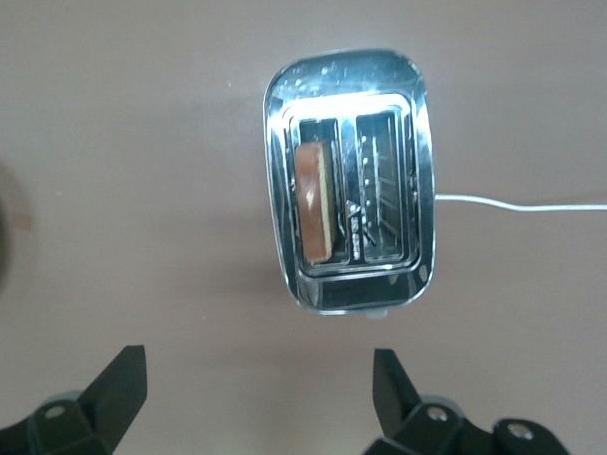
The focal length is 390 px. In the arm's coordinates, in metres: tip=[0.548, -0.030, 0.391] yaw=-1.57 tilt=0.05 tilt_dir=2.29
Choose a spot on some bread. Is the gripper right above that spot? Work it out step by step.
Bread: at (314, 180)
Spot straight below the gripper: (284, 245)
Offset right in the picture ~ 0.027 m
Offset up in the picture ~ 0.066 m
Picture right, in the arm's axes = (cos(yaw), sin(yaw)) = (cos(-1.57), sin(-1.57)) = (0.001, -1.000)
Picture up, in the arm's axes = (-sin(yaw), cos(yaw)) = (1.000, 0.001)
Move = offset right * picture right + offset up * picture up = 0.027 * (0.001, -1.000) + 0.066 * (1.000, 0.001) = (0.066, -0.027) m
New position = tip + move = (0.548, -0.030) + (0.066, -0.027) = (0.614, -0.057) m
Distance to move = sqrt(0.066**2 + (-0.027)**2) = 0.071 m
Lined up (within 0.02 m)? 0.071 >= 0.02, so no
